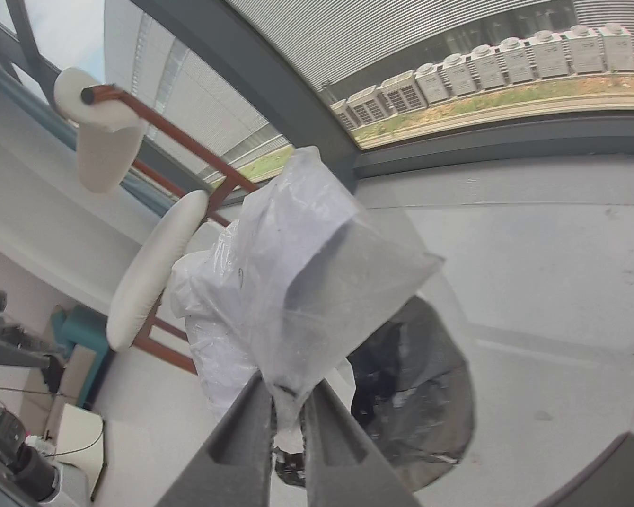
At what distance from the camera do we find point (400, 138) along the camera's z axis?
72.6cm

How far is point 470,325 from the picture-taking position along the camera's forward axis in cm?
41.4

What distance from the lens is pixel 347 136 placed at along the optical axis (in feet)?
2.621

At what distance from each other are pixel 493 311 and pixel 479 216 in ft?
0.726

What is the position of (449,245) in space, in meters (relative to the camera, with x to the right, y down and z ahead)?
(0.300, -0.016, 0.526)

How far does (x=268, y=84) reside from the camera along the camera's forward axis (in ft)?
1.988

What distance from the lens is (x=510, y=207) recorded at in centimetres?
46.3

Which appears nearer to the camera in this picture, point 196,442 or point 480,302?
point 480,302

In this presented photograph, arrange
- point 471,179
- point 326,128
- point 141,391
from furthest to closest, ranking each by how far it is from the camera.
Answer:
1. point 141,391
2. point 326,128
3. point 471,179

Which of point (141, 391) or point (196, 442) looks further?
point (141, 391)

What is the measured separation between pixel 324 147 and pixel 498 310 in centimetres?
64.9

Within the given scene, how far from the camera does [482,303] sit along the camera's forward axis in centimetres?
41.8

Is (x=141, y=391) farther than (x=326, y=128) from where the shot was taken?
Yes

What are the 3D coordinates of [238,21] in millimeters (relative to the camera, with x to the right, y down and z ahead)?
(-198, -640, 489)

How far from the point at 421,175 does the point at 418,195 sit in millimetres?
78

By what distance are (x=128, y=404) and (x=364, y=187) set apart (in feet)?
6.239

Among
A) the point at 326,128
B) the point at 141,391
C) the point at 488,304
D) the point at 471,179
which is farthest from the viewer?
the point at 141,391

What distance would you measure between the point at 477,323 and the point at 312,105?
27.54 inches

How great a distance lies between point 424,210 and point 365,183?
0.277 meters

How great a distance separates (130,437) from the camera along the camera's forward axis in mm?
967

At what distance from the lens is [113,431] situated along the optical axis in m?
1.152

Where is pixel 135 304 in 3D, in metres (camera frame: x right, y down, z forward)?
(-0.291, 0.085, 0.330)

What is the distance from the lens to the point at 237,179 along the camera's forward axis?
51.0 centimetres
